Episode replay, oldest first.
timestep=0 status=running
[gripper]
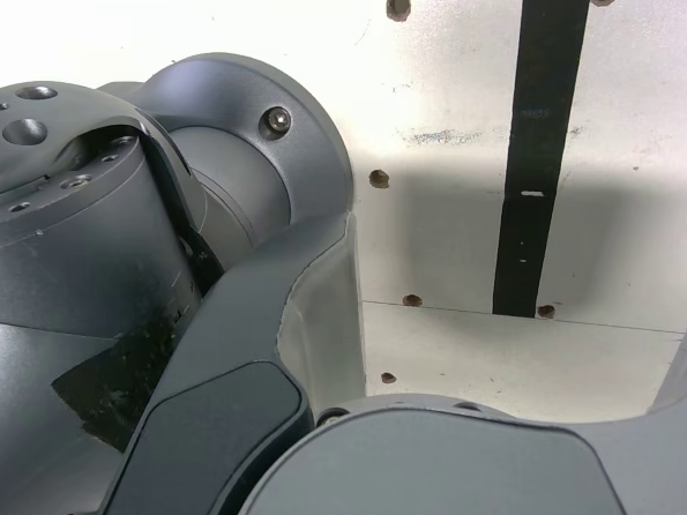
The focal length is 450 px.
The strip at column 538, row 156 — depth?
0.171 metres
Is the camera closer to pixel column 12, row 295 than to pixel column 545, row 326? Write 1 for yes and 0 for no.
1
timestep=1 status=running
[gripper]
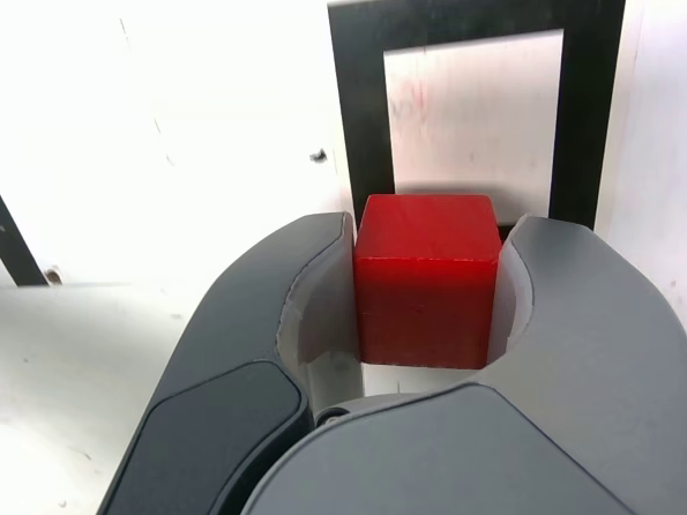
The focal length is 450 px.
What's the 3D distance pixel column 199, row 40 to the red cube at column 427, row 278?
0.126 metres
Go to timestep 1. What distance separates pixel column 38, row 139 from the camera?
0.198 metres
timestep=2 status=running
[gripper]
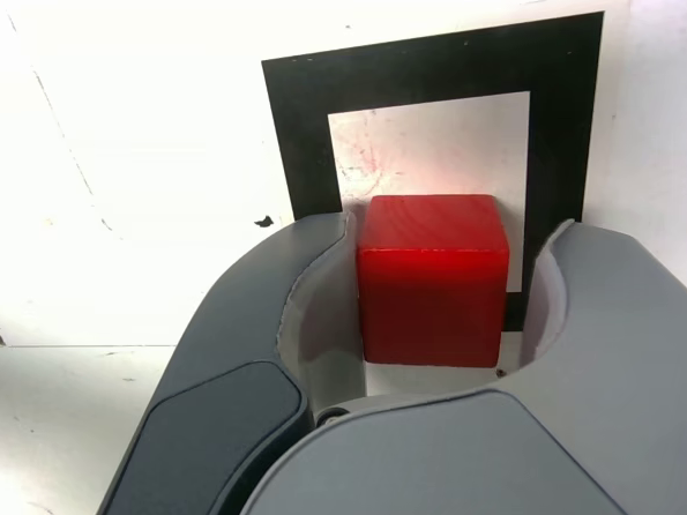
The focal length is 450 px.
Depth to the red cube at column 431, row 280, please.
0.119 metres
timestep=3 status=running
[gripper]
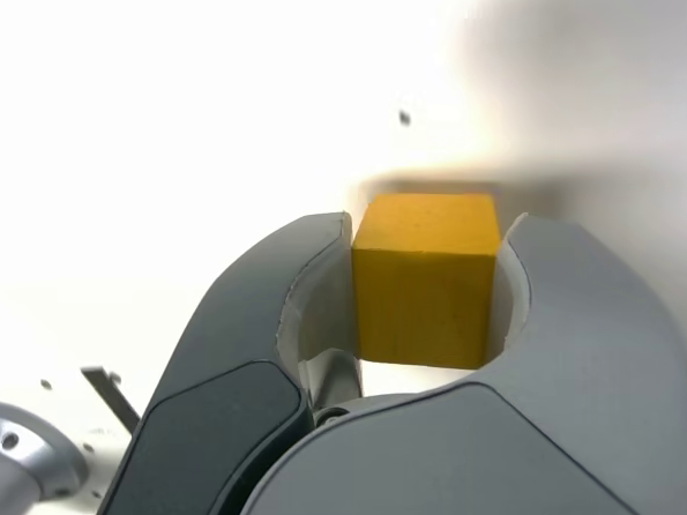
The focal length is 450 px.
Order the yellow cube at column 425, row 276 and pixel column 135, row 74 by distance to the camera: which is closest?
the yellow cube at column 425, row 276
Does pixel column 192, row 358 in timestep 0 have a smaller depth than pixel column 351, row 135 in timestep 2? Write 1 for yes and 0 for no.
1
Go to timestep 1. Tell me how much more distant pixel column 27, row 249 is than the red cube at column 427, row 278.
0.113 metres
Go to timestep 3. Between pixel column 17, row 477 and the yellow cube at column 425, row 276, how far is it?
0.366 metres
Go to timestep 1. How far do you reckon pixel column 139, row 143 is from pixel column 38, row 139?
0.047 metres
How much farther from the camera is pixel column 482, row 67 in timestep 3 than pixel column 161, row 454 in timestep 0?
0.085 metres
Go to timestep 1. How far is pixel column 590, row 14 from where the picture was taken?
0.146 metres
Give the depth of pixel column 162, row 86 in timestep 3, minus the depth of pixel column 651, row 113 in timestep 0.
0.025 metres
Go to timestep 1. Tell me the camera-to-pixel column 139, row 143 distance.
0.192 metres
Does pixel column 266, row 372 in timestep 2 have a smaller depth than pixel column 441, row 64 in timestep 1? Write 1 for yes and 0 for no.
1
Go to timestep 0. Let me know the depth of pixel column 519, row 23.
0.146 metres
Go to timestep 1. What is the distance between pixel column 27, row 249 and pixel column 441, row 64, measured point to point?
0.218 metres
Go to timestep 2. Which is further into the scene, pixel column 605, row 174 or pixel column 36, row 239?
pixel column 36, row 239
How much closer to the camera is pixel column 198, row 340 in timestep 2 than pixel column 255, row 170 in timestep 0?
0.087 metres
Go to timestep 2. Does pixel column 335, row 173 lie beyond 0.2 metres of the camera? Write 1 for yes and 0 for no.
0
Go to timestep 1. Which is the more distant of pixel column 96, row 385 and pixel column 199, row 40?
pixel column 96, row 385
